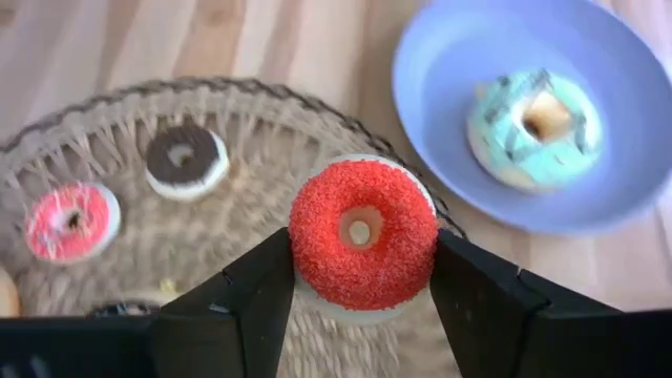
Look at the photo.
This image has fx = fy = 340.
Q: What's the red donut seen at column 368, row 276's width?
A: 4.1 cm
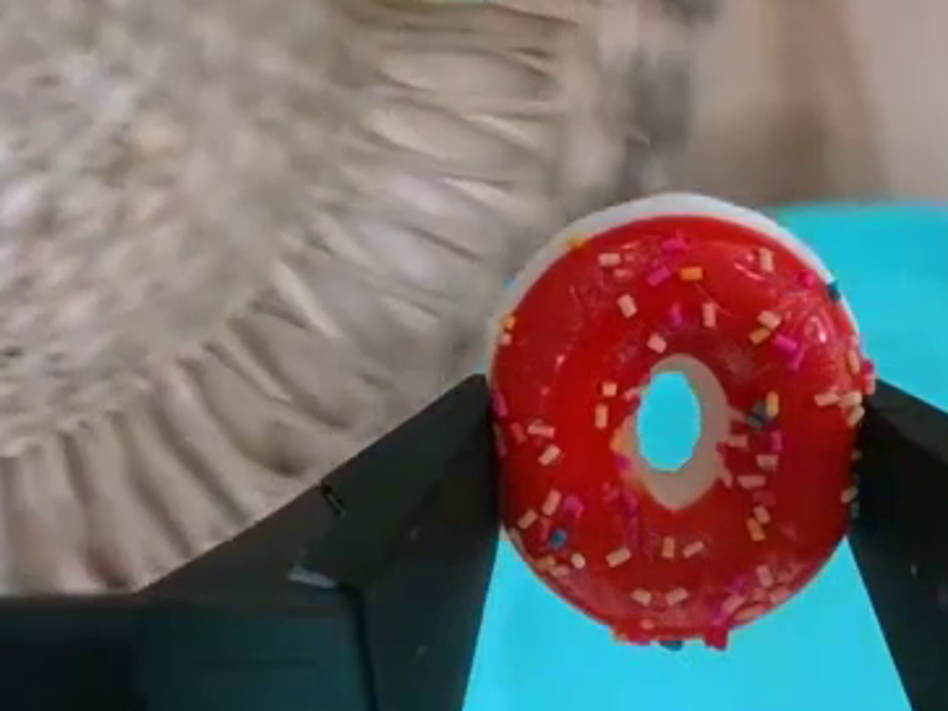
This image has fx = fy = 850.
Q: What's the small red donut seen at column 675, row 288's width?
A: 4.0 cm
